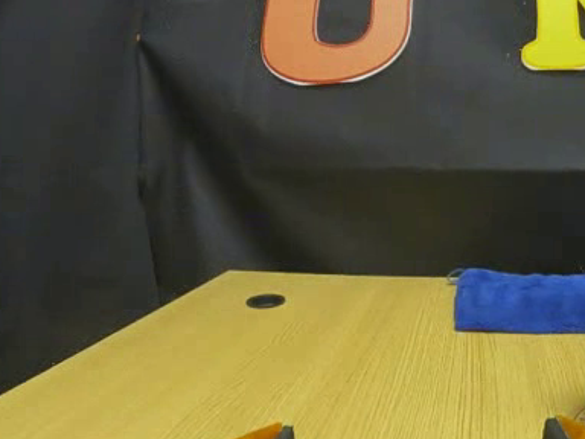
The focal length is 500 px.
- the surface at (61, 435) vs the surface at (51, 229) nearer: surface at (61, 435)
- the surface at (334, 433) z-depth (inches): 12.8
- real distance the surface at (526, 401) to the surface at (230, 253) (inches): 23.9
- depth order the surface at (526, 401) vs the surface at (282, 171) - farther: surface at (282, 171)
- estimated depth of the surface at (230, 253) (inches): 33.6
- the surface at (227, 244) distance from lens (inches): 33.6
